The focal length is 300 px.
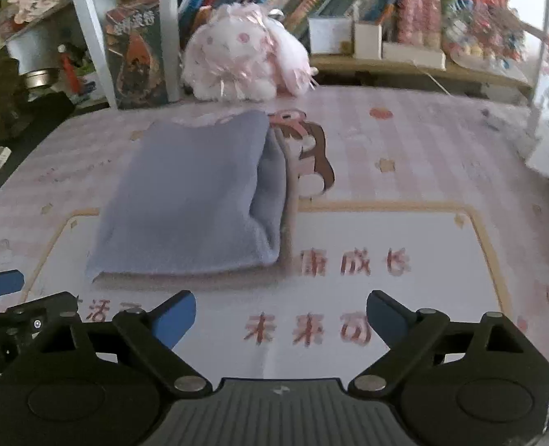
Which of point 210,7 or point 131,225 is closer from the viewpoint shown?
point 131,225

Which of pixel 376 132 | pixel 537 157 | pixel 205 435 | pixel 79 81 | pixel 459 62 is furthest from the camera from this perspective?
pixel 79 81

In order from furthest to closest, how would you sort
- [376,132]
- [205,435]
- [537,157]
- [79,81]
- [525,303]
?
[79,81], [376,132], [537,157], [525,303], [205,435]

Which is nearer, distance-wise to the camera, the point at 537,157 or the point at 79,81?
the point at 537,157

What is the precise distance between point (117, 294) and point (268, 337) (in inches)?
5.86

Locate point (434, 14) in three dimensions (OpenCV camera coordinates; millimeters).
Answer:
(306, -402, 427)

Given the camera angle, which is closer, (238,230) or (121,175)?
(238,230)

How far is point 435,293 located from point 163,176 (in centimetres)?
27.6

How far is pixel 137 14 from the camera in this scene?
1.449 feet

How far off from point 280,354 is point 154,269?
11.8cm

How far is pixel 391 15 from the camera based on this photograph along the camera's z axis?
45.6 cm

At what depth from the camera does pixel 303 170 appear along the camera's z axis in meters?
0.352

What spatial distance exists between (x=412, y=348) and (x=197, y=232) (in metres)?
0.199

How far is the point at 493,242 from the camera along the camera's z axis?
0.248 metres

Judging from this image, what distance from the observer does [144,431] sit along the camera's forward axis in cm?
4.1

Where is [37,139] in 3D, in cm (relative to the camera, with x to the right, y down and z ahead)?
(-58.1, -20.4, 56.6)

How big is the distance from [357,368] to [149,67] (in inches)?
22.87

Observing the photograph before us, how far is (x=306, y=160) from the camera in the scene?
36.5cm

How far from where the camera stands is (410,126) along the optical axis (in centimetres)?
40.1

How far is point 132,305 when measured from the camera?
0.812 feet

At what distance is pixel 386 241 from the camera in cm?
26.8

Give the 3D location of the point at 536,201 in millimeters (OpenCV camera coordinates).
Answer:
(321, -26, 274)

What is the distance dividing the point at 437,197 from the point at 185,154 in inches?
10.83
